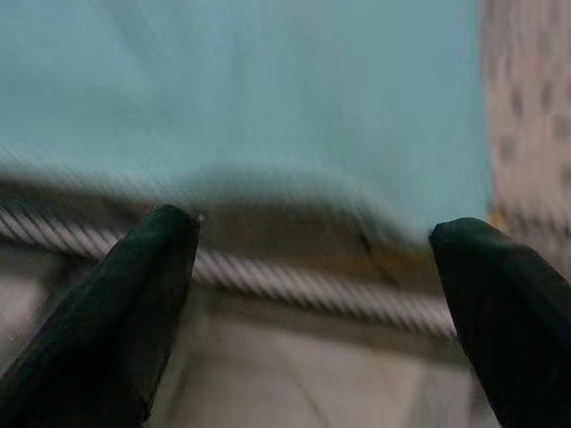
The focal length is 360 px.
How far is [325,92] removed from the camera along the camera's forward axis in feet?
0.337

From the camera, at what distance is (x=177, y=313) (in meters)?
0.086

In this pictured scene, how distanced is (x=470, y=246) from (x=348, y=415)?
1.678 ft

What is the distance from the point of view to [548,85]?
0.134m

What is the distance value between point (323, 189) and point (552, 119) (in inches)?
3.83

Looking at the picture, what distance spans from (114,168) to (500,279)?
3.67 inches

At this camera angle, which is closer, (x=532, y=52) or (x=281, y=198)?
(x=281, y=198)

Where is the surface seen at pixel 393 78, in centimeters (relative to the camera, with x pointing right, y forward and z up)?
(3.3, 11.2, 4.1)

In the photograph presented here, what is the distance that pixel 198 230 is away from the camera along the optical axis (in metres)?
0.091

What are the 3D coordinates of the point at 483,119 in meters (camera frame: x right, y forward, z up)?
(0.066, 0.121, 0.030)

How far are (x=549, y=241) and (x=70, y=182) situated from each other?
0.487ft

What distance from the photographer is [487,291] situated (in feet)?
0.240

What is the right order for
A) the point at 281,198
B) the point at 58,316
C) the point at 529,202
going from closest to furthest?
the point at 58,316 < the point at 281,198 < the point at 529,202

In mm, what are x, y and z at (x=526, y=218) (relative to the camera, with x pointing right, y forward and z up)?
(78, 118, -2)

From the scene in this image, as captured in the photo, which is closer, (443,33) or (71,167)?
(71,167)

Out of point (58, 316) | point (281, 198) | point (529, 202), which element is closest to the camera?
point (58, 316)

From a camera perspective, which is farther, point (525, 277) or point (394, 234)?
point (394, 234)

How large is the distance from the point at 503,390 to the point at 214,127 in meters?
0.086

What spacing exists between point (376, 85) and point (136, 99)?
69 mm

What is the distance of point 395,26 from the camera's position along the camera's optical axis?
11.7cm

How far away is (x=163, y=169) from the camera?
0.094 metres

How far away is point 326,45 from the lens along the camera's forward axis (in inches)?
4.26

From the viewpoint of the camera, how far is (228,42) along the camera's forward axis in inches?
3.99
